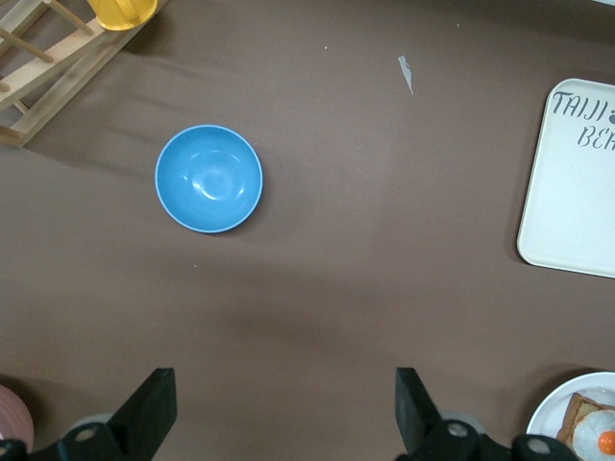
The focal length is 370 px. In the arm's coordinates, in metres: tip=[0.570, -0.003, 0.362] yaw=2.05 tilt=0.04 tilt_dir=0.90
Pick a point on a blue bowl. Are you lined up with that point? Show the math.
Blue bowl: pixel (208, 179)
Going straight down, the gripper lands at: (299, 247)
Gap right in the picture ~ -0.121 m
Gap up in the picture ~ 0.098 m
Picture right, in the arm's axes = (cos(yaw), sin(yaw)) = (cos(2.05), sin(2.05)) = (-0.461, 0.887)
Picture up, in the arm's axes = (-sin(yaw), cos(yaw)) = (-0.887, -0.461)
Move = gap right * picture right + gap up * picture up = -0.121 * (-0.461, 0.887) + 0.098 * (-0.887, -0.461) = (-0.031, -0.153) m
Goal = tip + move = (0.570, -0.003) + (-0.031, -0.153) = (0.539, -0.156) m
Distance to move = sqrt((-0.031)**2 + (-0.153)**2) = 0.156 m
Lined up (within 0.02 m)? 0.156 >= 0.02, so no
